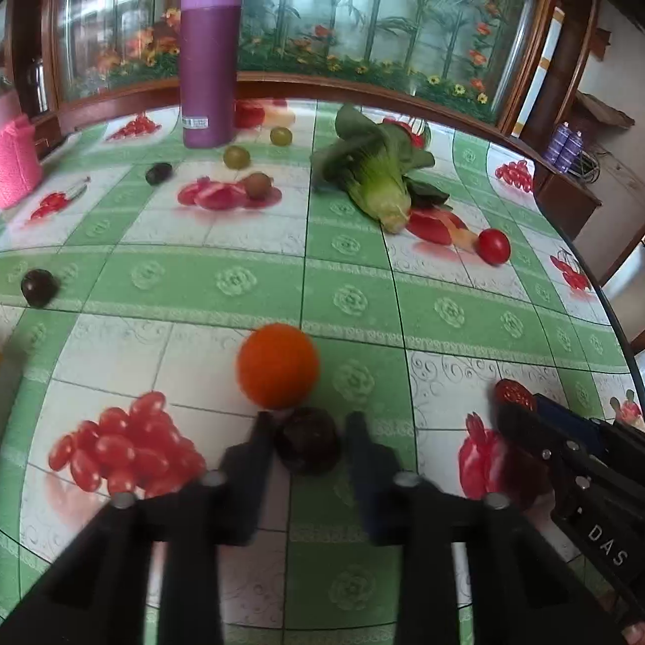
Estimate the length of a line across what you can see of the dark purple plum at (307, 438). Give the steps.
True size ≈ 2.8 cm
Endpoints: (307, 405), (307, 475)
Size in pixels = 475 − 405 = 70 px
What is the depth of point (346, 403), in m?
0.140
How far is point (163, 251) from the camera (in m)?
0.179
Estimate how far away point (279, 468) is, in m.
0.120
